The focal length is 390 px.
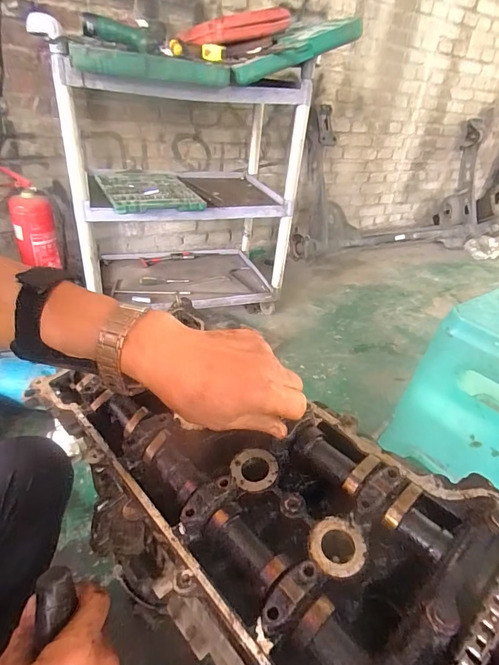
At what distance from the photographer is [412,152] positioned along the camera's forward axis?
7.160ft

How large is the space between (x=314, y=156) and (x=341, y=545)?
183.1 centimetres

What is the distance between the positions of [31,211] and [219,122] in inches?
32.03

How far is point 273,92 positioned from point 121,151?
66.5 centimetres

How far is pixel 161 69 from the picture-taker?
952 mm

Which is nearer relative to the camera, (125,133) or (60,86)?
(60,86)

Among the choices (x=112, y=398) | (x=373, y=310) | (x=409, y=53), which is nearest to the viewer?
(x=112, y=398)

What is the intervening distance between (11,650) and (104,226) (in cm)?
151.5

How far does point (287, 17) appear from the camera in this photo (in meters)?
1.115

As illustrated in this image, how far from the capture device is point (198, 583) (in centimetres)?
26.6

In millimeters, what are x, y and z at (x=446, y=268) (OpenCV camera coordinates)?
(1021, -330, 2007)

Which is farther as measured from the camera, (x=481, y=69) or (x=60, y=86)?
(x=481, y=69)

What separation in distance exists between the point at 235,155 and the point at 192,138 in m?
0.194

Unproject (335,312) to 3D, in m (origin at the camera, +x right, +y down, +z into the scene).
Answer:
(0.357, -0.082, 1.604)

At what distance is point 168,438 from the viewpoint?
336mm

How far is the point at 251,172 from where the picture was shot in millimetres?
1618

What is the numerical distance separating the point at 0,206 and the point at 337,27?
3.914ft

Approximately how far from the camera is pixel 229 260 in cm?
166.9

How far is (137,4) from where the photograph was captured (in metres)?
1.260

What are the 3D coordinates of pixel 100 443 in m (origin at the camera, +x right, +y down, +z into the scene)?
(-0.140, 0.105, 0.365)

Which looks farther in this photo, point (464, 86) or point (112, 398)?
point (464, 86)

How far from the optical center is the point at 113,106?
1.383 metres

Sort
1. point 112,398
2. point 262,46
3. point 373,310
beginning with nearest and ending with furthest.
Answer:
point 112,398 < point 262,46 < point 373,310
